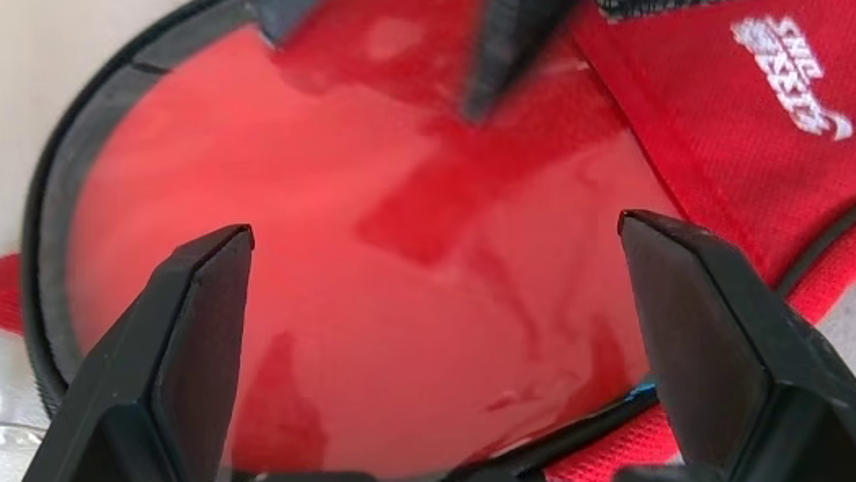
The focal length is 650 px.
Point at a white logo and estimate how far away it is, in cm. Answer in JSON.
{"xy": [778, 46], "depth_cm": 17.1}
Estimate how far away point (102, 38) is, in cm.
22.8
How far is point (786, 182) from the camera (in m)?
0.155
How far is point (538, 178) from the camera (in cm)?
15.7
